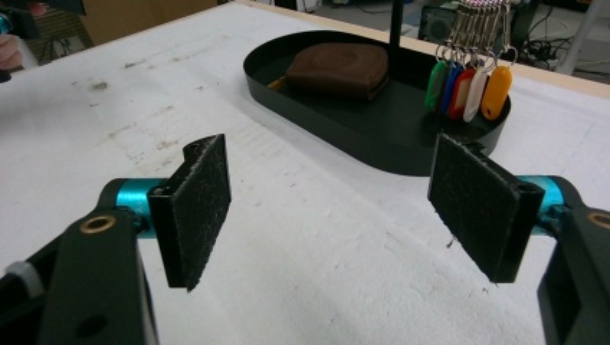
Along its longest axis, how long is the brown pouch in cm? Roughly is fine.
About 11 centimeters.
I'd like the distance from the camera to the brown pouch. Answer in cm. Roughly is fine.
Roughly 33 centimeters from the viewpoint.
